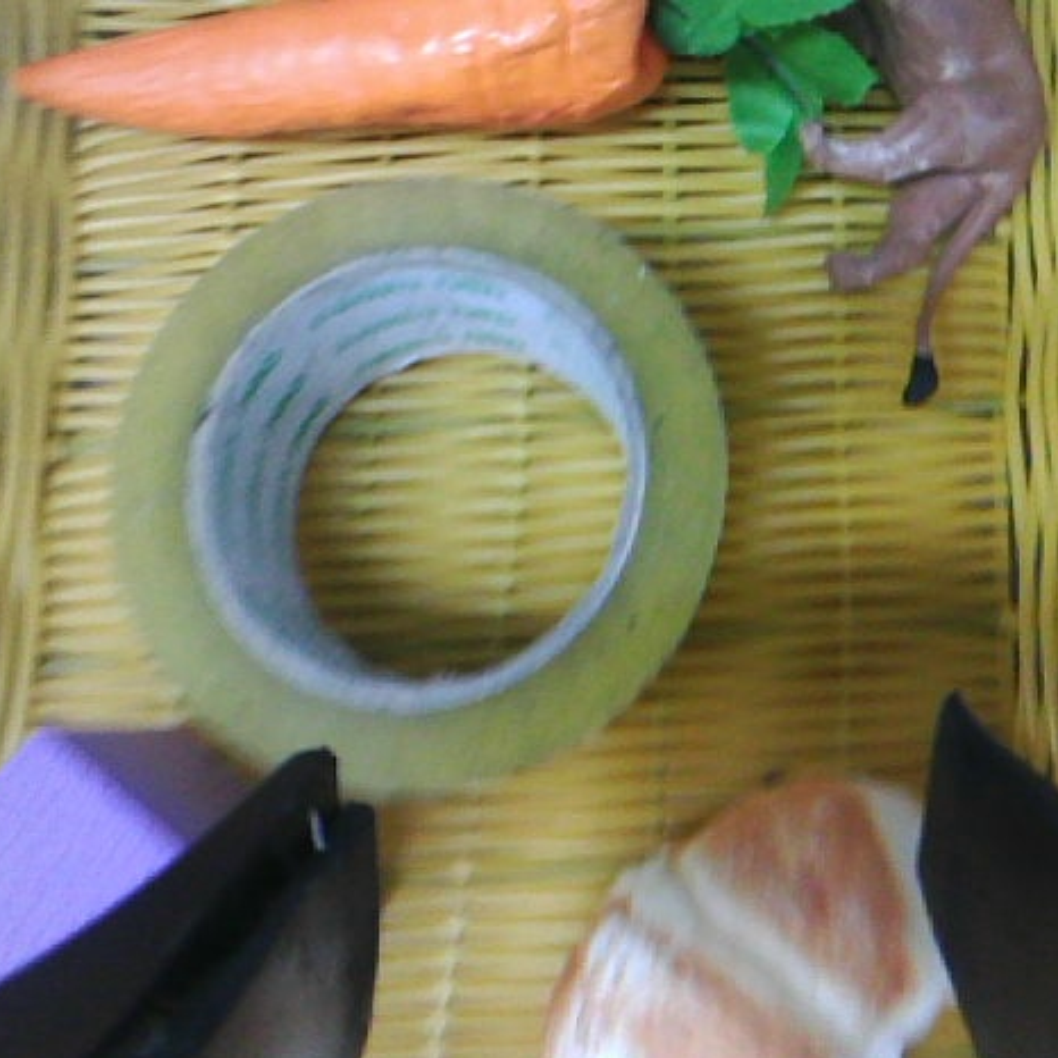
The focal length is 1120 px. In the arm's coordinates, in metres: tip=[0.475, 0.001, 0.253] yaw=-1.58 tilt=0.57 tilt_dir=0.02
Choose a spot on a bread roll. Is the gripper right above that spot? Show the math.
Bread roll: pixel (754, 941)
Where the gripper would land: (659, 792)
Gap right in the picture ≈ 0.016 m
Gap up in the picture ≈ -0.023 m
Picture right, in the arm's axes = (cos(yaw), sin(yaw)) = (cos(-1.58), sin(-1.58)) = (-0.009, -1.000)
Picture up, in the arm's axes = (-sin(yaw), cos(yaw)) = (1.000, -0.009)
Move = gap right × picture right + gap up × picture up = 0.016 × (-0.009, -1.000) + (-0.023) × (1.000, -0.009) = (-0.023, -0.016) m
New position = tip + move = (0.475, 0.001) + (-0.023, -0.016) = (0.452, -0.015) m
Length of the move = √((-0.023)² + (-0.016)²) = 0.028 m
Lined up (within 0.02 m)? 0.028 ≥ 0.02, so no
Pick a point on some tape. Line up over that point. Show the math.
Tape: pixel (416, 475)
Where the gripper would land: (659, 792)
Gap right in the picture ≈ -0.053 m
Gap up in the picture ≈ 0.071 m
Picture right, in the arm's axes = (cos(yaw), sin(yaw)) = (cos(-1.58), sin(-1.58)) = (-0.009, -1.000)
Picture up, in the arm's axes = (-sin(yaw), cos(yaw)) = (1.000, -0.009)
Move = gap right × picture right + gap up × picture up = -0.053 × (-0.009, -1.000) + 0.071 × (1.000, -0.009) = (0.071, 0.052) m
New position = tip + move = (0.475, 0.001) + (0.071, 0.052) = (0.546, 0.053) m
Length of the move = √(0.071² + 0.052²) = 0.088 m
Already lined up (within 0.02 m)? 0.088 ≥ 0.02, so no
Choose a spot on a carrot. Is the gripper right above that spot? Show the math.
Carrot: pixel (343, 66)
Where the gripper would land: (659, 792)
Gap right in the picture ≈ -0.061 m
Gap up in the picture ≈ 0.151 m
Picture right, in the arm's axes = (cos(yaw), sin(yaw)) = (cos(-1.58), sin(-1.58)) = (-0.009, -1.000)
Picture up, in the arm's axes = (-sin(yaw), cos(yaw)) = (1.000, -0.009)
Move = gap right × picture right + gap up × picture up = -0.061 × (-0.009, -1.000) + 0.151 × (1.000, -0.009) = (0.152, 0.060) m
New position = tip + move = (0.475, 0.001) + (0.152, 0.060) = (0.627, 0.061) m
Length of the move = √(0.152² + 0.060²) = 0.163 m
Lined up (within 0.02 m)? 0.163 ≥ 0.02, so no
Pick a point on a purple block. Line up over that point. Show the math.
Purple block: pixel (26, 872)
Where the gripper would land: (659, 792)
Gap right in the picture ≈ -0.097 m
Gap up in the picture ≈ -0.008 m
Picture right, in the arm's axes = (cos(yaw), sin(yaw)) = (cos(-1.58), sin(-1.58)) = (-0.009, -1.000)
Picture up, in the arm's axes = (-sin(yaw), cos(yaw)) = (1.000, -0.009)
Move = gap right × picture right + gap up × picture up = -0.097 × (-0.009, -1.000) + (-0.008) × (1.000, -0.009) = (-0.007, 0.097) m
New position = tip + move = (0.475, 0.001) + (-0.007, 0.097) = (0.468, 0.098) m
Length of the move = √((-0.007)² + 0.097²) = 0.097 m
Already lined up (within 0.02 m)? 0.097 ≥ 0.02, so no
